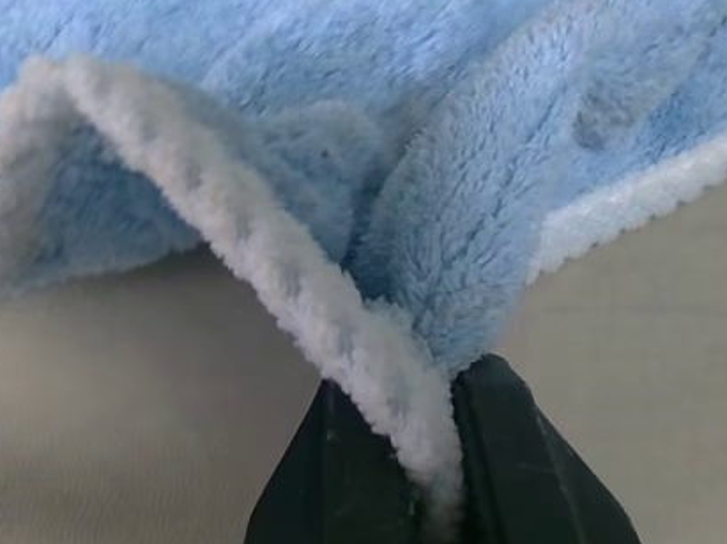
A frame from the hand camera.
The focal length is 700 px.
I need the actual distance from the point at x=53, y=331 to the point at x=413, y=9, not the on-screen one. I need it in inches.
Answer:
My estimate is 3.2 inches.
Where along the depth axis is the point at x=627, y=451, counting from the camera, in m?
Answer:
It's 0.108 metres away.
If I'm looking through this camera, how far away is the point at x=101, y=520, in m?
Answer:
About 0.100 metres from the camera.
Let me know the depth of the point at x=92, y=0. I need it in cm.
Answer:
12.6 centimetres, roughly.
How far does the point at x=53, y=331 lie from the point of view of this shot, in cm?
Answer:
About 11.0 centimetres from the camera.
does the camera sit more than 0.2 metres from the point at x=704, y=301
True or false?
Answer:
False
